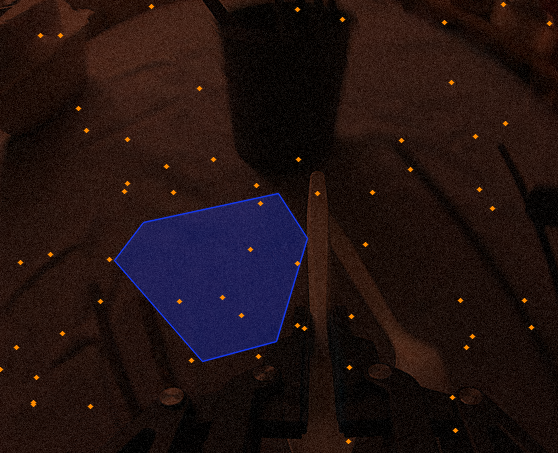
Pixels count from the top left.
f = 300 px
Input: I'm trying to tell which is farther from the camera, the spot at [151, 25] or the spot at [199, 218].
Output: The spot at [151, 25].
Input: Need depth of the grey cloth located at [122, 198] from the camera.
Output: 19.9 centimeters.
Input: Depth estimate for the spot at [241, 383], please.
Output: 7.3 centimeters.
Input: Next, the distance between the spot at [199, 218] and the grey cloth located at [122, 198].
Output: 6.8 centimeters.
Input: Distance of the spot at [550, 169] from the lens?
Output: 21.2 centimeters.
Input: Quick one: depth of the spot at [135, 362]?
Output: 14.2 centimeters.
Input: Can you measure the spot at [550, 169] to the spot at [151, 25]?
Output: 61.2 centimeters.
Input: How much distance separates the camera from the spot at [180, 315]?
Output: 15.6 centimeters.
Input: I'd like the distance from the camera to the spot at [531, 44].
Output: 41.8 centimeters.
